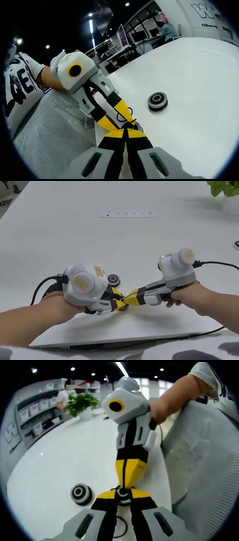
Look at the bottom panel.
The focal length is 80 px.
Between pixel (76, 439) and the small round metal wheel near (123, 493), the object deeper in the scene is pixel (76, 439).
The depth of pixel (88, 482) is 0.156 metres.
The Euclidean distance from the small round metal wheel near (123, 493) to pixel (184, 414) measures 0.261 metres.
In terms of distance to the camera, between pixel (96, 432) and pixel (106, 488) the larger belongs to pixel (96, 432).
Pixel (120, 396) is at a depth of 0.100 metres.
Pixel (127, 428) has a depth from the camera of 0.149 metres.
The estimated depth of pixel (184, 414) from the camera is 0.157 metres.
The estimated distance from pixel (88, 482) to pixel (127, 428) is 0.143 metres.
